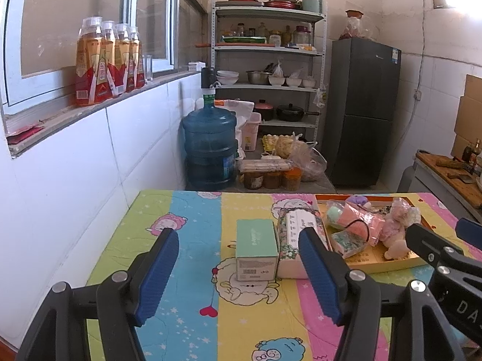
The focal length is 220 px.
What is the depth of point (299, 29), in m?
1.845
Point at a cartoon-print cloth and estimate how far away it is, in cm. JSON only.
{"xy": [219, 333], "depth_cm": 26.2}
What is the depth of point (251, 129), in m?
1.496
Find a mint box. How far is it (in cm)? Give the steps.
Position in the image: (257, 251)
Opposite edges: (235, 250), (278, 249)
Size in the image = sqrt((278 - 235)^2 + (250 - 249)^2) = 43 px
True size: about 6.5 cm
Depth = focal length * true size / size in the image = 220 * 6.5 / 43 = 33.3 cm
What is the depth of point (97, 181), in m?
0.389
